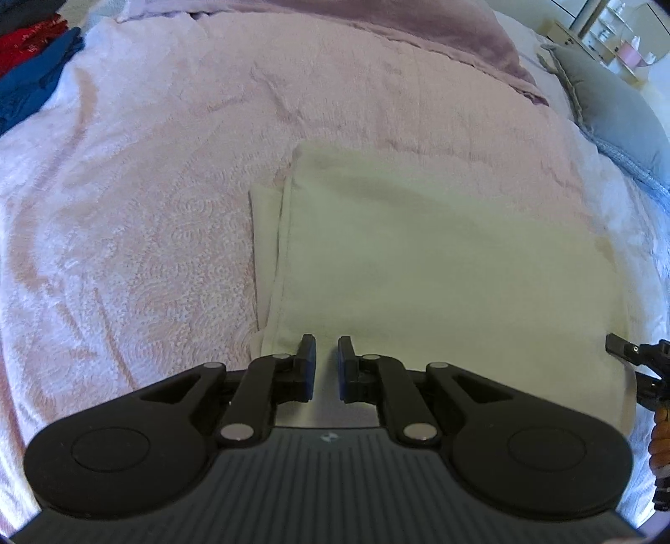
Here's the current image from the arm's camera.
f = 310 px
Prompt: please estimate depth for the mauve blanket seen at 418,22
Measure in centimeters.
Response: 35.9

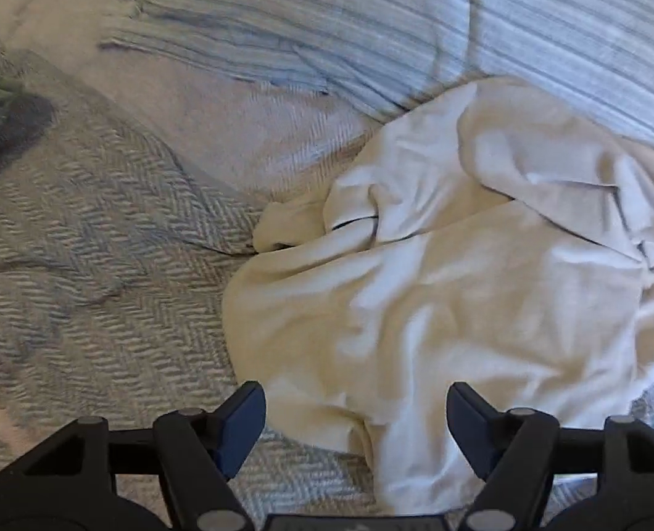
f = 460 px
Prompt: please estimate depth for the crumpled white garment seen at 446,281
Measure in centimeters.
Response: 29.8

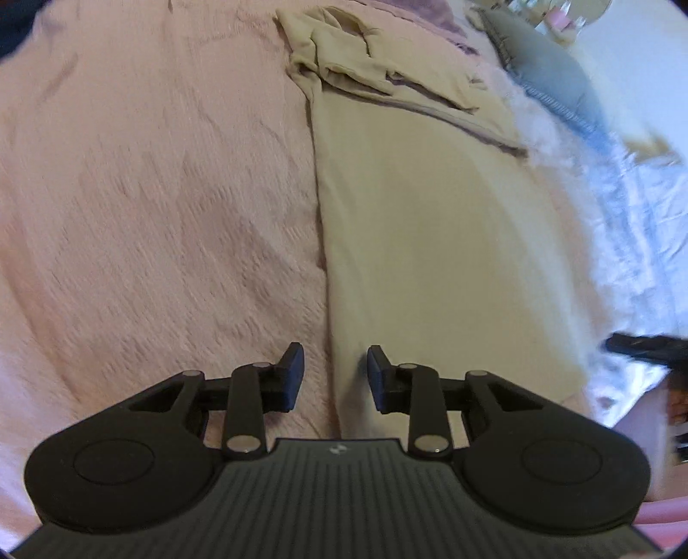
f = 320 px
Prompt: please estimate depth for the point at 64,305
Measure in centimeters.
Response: 13.0

